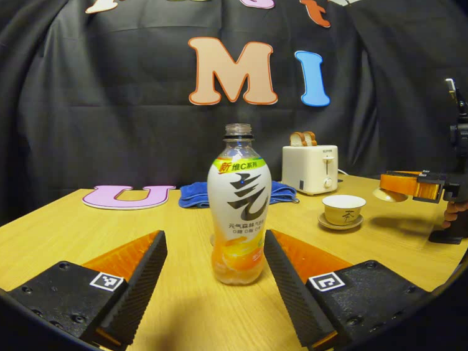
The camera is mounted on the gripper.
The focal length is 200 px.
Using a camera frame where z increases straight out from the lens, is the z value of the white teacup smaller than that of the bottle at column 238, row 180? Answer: no
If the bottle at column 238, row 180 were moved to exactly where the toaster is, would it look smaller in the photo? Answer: yes
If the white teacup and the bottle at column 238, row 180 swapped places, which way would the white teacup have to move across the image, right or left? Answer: left
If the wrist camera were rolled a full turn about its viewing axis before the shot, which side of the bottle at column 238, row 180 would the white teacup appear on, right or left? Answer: right
